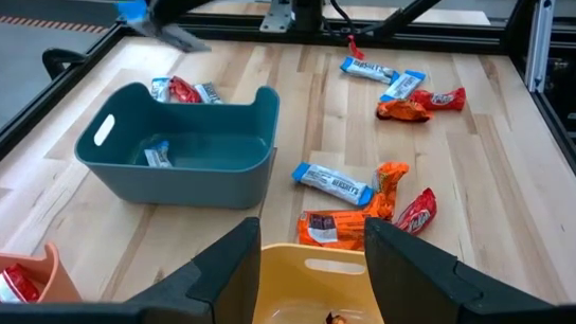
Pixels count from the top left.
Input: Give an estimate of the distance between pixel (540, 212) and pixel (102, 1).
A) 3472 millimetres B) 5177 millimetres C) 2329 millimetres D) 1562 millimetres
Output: A
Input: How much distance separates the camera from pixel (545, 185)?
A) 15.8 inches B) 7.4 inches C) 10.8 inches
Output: A
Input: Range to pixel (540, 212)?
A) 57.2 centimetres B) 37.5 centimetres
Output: B
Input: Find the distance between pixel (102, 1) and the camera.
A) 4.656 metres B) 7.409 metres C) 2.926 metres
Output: C
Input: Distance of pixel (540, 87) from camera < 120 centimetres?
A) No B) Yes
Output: B
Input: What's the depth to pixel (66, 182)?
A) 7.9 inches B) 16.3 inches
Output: B
